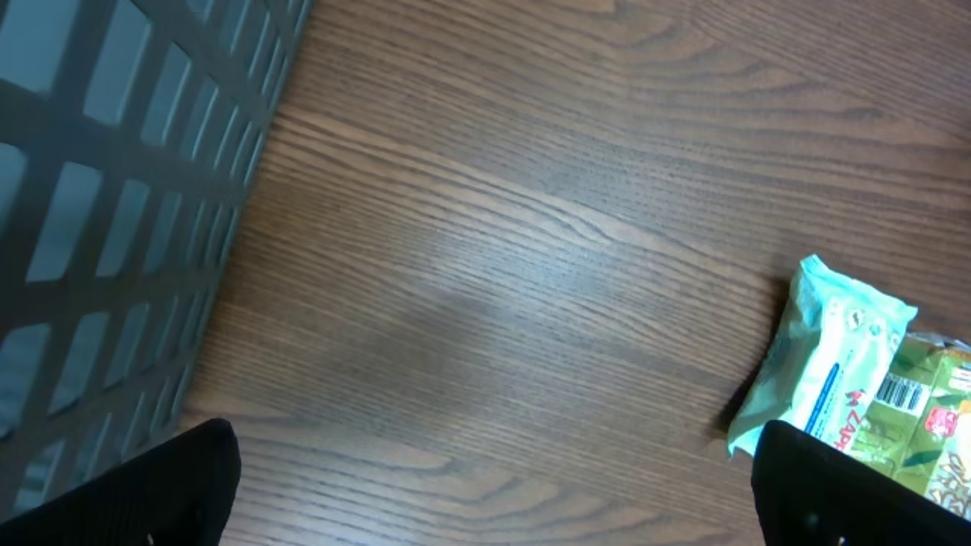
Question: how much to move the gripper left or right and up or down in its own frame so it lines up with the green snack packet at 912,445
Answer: The sideways and vertical offset from the gripper's axis to the green snack packet at 912,445 is 27.5 cm to the right and 16.6 cm down.

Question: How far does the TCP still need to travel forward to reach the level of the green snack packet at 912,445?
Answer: In the pointing direction, the distance still to close between the jaws and the green snack packet at 912,445 is 16.5 cm.

